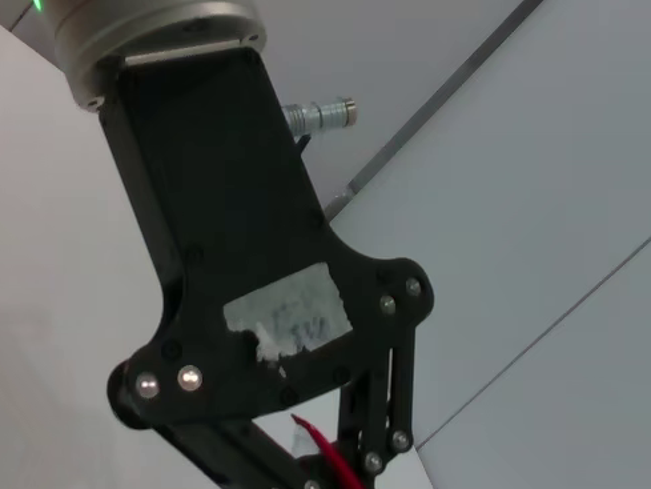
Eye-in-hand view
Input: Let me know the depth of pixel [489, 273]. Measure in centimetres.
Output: about 71.3 centimetres
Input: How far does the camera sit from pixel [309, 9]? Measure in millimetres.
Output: about 797 millimetres
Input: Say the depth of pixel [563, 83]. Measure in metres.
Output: about 0.758 metres
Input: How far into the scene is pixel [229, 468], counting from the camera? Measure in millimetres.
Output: about 141 millimetres
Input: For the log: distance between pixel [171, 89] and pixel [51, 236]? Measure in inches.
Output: about 11.4 inches
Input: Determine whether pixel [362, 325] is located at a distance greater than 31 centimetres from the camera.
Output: nope
